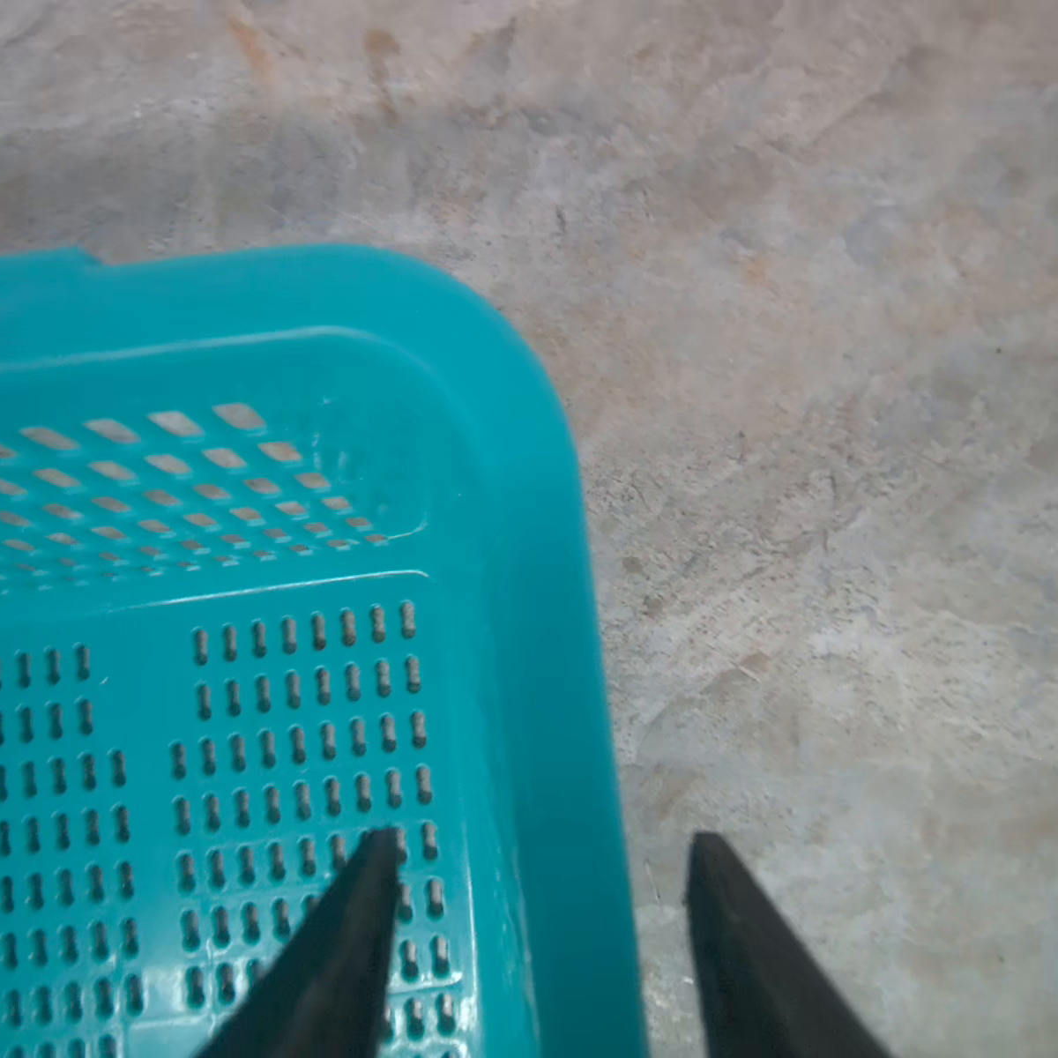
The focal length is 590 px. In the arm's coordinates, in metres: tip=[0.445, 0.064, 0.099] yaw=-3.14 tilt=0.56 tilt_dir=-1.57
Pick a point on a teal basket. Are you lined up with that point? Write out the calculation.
Teal basket: at (551, 512)
Going straight down, the gripper lands at: (563, 866)
Error right in the image ≈ -0.002 m
Error up in the image ≈ 0.052 m
Image right, in the arm's axes = (cos(yaw), sin(yaw)) = (cos(-3.14), sin(-3.14)) = (-1.000, -0.002)
Image up, in the arm's axes = (-sin(yaw), cos(yaw)) = (0.002, -1.000)
Move = error right × image right + error up × image up = -0.002 × (-1.000, -0.002) + 0.052 × (0.002, -1.000) = (0.002, -0.052) m
Goal = tip + move = (0.445, 0.064) + (0.002, -0.052) = (0.447, 0.012) m
Distance to move = √(0.002² + (-0.052)²) = 0.052 m
Lined up (within 0.02 m)? 0.052 ≥ 0.02, so no
